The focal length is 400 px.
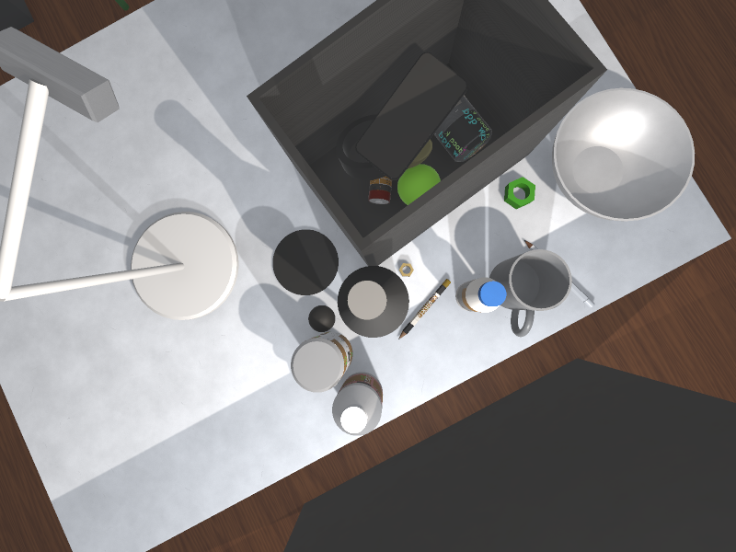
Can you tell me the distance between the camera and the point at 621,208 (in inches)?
22.52

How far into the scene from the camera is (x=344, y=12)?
2.102 ft

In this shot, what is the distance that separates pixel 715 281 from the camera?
4.629ft

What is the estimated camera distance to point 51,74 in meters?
0.283

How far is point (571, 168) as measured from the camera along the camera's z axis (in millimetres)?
598

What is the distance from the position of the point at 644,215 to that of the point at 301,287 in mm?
487

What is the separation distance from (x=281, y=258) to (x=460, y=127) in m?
0.323

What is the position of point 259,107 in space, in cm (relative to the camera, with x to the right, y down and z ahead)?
(-11.0, -17.2, 40.5)

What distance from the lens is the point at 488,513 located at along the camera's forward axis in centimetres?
83.5

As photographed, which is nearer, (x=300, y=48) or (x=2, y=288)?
(x=2, y=288)

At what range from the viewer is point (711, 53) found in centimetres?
147.1

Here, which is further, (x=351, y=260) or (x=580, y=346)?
(x=580, y=346)

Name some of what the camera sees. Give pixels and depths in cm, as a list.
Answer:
- bottle (358, 404): 47.3 cm
- nut (523, 185): 59.2 cm
- phone (411, 116): 49.2 cm
- coaster (305, 262): 61.0 cm

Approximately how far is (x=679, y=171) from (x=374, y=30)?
17.67 inches

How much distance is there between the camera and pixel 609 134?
592 mm

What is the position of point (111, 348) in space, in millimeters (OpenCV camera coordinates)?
(-401, 113, 621)

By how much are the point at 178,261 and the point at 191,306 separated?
0.073 metres

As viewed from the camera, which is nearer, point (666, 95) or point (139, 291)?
point (139, 291)
